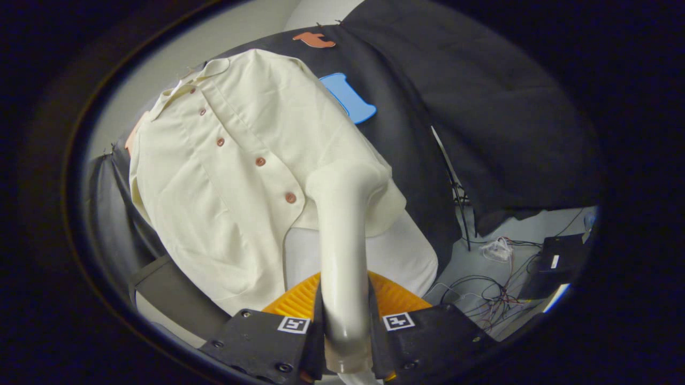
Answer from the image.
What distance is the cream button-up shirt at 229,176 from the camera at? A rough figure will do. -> 8 inches
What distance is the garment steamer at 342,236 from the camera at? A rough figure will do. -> 5 inches
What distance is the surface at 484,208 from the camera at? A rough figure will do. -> 35 inches
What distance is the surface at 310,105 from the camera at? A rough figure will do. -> 9 inches
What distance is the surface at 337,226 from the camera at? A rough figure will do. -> 5 inches
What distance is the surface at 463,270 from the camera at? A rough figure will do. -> 40 inches
